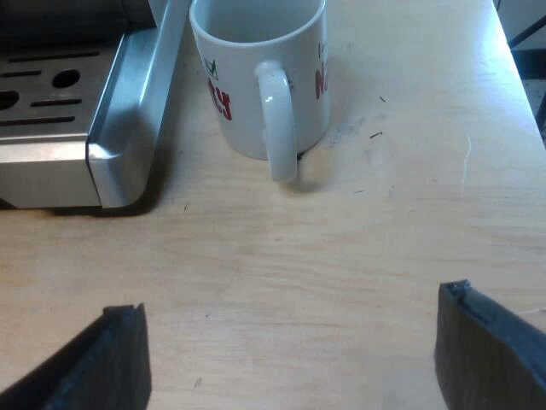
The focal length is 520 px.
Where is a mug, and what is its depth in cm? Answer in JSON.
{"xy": [262, 49], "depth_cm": 28.7}
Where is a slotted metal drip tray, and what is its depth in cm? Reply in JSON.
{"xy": [52, 84], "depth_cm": 34.6}
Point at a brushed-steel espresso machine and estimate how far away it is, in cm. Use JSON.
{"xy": [88, 64], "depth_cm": 35.4}
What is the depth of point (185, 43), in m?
0.45
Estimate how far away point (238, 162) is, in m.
0.37
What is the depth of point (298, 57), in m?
0.30
